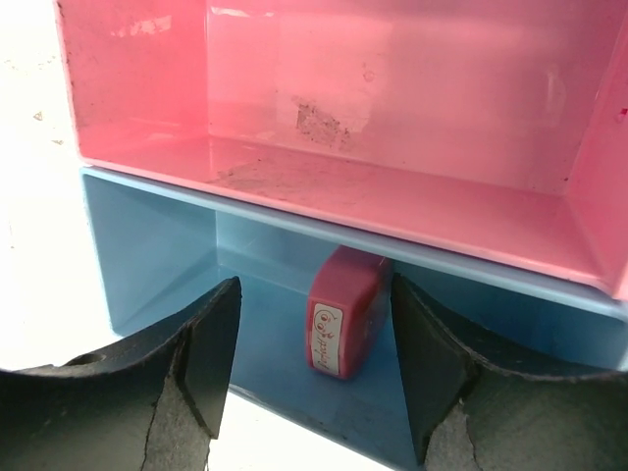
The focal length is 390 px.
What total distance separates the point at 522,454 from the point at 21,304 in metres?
0.407

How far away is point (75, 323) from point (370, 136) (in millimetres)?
289

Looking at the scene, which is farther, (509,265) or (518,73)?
(518,73)

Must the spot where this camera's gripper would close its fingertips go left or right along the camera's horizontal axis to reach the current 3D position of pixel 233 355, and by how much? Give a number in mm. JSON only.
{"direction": "left", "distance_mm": 28}

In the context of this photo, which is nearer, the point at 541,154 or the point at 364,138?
the point at 541,154

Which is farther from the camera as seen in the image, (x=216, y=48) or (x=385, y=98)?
(x=216, y=48)

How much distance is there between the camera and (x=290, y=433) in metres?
0.238

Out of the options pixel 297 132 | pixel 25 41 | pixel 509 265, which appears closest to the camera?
pixel 509 265

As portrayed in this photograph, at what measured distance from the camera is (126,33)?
0.476 ft

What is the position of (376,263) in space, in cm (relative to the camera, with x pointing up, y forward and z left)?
(-1.0, 14.3, -2.1)

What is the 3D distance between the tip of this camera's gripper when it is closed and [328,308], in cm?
2.0

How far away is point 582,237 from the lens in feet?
0.337

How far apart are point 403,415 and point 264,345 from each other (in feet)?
0.198

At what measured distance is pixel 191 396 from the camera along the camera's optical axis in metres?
0.093

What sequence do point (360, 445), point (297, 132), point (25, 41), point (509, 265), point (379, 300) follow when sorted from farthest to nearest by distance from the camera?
1. point (25, 41)
2. point (297, 132)
3. point (379, 300)
4. point (360, 445)
5. point (509, 265)

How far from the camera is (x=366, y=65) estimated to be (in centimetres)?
15.1

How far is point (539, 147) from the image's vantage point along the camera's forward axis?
13.4 centimetres

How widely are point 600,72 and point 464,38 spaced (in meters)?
0.044

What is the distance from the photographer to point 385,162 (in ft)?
0.520

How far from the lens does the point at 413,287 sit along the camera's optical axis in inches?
4.97

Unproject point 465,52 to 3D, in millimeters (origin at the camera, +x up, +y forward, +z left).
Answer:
(66, 136, -52)

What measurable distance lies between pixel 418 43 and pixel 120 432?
0.483 feet

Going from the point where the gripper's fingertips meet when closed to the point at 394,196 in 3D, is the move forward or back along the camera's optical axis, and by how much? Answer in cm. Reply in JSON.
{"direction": "back", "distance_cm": 2.7}

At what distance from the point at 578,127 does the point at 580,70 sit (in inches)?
0.71

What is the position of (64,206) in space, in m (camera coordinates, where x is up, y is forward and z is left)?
(0.021, 0.269, 0.180)

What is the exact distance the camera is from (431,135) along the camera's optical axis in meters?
0.148

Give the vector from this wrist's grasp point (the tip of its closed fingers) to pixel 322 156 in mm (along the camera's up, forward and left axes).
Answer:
(53, 16, -3)
